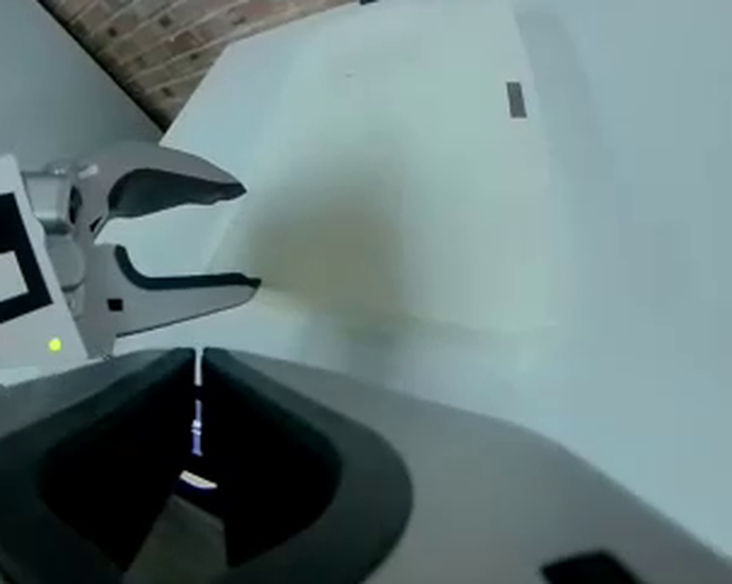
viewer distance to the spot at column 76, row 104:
60 cm
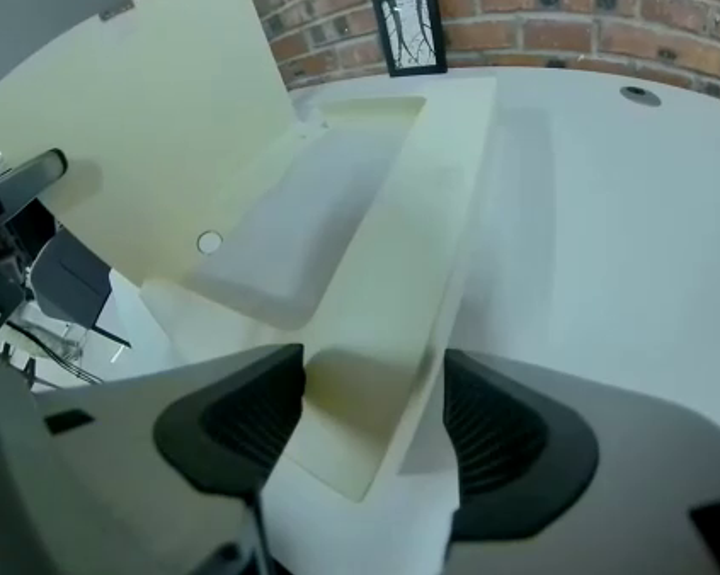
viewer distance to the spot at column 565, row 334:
13 cm
